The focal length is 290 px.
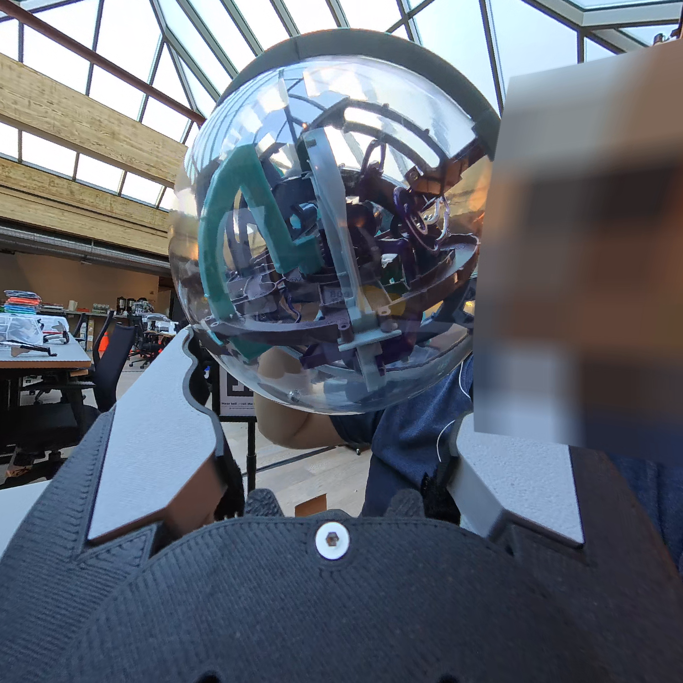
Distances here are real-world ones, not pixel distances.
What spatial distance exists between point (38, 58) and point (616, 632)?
27.663 ft

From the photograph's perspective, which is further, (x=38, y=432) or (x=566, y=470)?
(x=38, y=432)

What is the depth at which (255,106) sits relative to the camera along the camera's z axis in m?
0.10

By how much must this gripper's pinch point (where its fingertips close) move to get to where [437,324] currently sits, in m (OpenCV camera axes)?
(0.036, 0.008, -0.048)

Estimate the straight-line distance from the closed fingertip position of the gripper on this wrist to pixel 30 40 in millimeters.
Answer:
8186

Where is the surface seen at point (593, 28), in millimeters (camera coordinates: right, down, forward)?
(2680, -3323, 3047)

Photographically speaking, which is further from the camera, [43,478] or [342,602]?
[43,478]

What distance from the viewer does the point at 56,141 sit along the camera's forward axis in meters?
3.13

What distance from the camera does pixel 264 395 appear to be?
0.12m

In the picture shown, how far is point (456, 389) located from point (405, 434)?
3.55 inches

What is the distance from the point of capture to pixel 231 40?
4729mm

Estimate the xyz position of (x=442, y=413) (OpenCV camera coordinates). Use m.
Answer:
(0.129, 0.092, 0.368)

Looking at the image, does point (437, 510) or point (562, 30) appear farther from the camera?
point (562, 30)

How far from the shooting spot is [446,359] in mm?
115

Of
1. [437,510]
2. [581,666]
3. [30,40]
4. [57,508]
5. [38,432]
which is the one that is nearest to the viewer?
[581,666]

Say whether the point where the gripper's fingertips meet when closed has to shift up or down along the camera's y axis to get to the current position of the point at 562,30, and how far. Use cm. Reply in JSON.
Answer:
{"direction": "up", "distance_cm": 342.2}

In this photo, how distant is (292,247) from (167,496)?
76 mm

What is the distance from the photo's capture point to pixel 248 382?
0.396 feet

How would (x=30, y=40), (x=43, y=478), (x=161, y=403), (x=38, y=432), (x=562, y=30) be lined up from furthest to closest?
(x=30, y=40)
(x=562, y=30)
(x=43, y=478)
(x=38, y=432)
(x=161, y=403)

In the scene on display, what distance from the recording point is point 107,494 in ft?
0.20

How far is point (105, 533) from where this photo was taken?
0.06m

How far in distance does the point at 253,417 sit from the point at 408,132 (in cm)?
101.2

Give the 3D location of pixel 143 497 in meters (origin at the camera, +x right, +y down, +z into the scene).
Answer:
(-0.042, 0.033, 0.061)

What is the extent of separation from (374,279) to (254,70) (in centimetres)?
8.7

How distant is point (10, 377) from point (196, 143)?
5.918 feet

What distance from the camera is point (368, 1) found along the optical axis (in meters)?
3.70

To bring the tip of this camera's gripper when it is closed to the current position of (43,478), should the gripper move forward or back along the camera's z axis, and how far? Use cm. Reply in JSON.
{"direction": "forward", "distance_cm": 146.4}
